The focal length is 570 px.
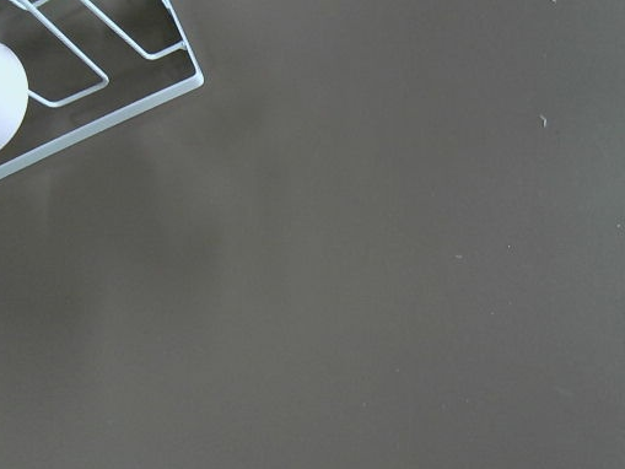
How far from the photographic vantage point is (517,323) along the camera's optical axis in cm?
36.2

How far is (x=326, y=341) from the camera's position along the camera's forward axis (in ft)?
1.203

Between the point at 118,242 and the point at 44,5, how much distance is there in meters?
0.172

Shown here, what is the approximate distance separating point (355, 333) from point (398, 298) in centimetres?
3.5

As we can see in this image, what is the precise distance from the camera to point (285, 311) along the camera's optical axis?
369 mm

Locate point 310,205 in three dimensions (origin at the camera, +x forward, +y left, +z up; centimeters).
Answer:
(37.4, 0.2, 1.9)

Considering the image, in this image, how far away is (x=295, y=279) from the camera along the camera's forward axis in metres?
0.370

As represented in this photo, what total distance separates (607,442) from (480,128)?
213mm

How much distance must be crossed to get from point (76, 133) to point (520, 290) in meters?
0.308

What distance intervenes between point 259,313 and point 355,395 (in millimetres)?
80

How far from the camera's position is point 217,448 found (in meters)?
0.364

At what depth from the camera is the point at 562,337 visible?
1.183 feet

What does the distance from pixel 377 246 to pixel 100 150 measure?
19.5cm

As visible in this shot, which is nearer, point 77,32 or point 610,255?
point 610,255

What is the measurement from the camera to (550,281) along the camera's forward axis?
363 mm

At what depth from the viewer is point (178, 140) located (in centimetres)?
38.1

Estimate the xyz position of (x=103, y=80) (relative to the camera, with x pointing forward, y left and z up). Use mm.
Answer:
(384, 140, 104)

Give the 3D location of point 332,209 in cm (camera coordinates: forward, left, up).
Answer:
(37.3, -1.3, 1.7)

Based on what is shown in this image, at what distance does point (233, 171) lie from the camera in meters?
0.378
